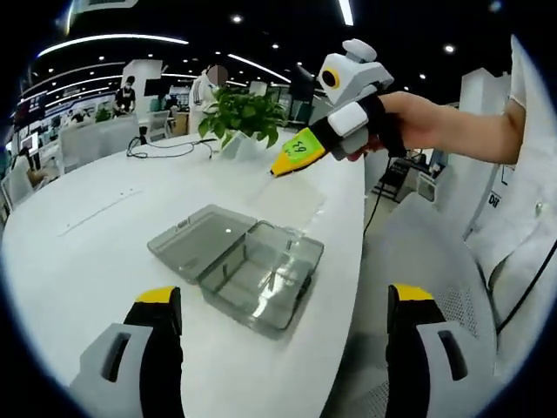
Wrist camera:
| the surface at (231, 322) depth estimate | 19 centimeters. |
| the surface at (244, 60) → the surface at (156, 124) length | 354 centimeters. |
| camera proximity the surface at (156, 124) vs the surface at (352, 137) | The surface at (352, 137). |
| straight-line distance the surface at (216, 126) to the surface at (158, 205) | 38 centimeters. |
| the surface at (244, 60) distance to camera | 395 centimeters. |
